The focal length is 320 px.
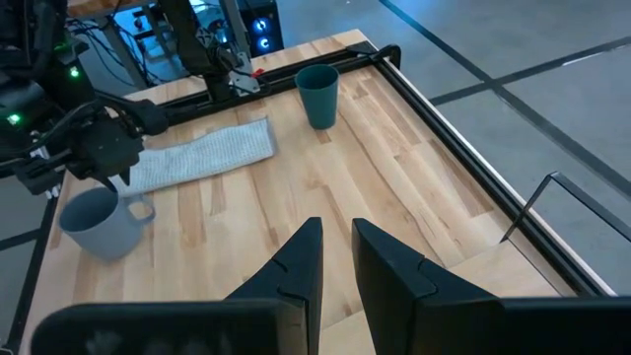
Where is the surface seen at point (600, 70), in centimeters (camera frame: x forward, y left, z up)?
(194.0, -175.3, 64.3)

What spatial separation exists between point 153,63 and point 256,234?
75.40 inches

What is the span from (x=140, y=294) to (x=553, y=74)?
2.435m

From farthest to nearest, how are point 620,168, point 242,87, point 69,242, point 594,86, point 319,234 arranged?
point 594,86 > point 620,168 > point 242,87 > point 69,242 > point 319,234

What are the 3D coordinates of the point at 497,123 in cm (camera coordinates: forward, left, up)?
(176.6, -101.5, 28.9)

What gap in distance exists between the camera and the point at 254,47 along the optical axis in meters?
2.071

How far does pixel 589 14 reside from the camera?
2.339 metres

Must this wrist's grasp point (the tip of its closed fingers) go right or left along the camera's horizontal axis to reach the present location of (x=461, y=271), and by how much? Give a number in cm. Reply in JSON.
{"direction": "right", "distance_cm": 17.4}

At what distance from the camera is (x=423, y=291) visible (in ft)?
0.203

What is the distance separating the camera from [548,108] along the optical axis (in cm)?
179.3

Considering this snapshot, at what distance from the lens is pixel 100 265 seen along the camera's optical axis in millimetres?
513

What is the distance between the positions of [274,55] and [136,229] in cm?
55.3

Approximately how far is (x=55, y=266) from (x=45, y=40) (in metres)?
0.384

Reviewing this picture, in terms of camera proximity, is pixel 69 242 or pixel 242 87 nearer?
pixel 69 242

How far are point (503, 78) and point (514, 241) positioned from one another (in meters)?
1.933

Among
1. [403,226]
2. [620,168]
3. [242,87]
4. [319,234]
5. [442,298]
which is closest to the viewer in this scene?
[442,298]

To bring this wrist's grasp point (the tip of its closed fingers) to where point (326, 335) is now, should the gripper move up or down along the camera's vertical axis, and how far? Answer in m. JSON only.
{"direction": "down", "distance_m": 0.167}

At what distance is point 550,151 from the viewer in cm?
160.2

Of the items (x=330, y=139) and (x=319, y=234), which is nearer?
(x=319, y=234)

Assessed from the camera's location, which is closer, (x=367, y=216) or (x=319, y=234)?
(x=319, y=234)

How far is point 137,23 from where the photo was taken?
1.785 meters

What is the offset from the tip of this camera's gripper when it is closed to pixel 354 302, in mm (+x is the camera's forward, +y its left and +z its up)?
(323, -44, -152)

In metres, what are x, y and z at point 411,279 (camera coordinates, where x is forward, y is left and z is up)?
(0.067, -0.020, -0.022)

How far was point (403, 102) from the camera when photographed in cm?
68.1

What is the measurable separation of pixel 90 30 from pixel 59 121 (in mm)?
1439

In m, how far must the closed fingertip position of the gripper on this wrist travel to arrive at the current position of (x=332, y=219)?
0.414

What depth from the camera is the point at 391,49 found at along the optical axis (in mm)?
754
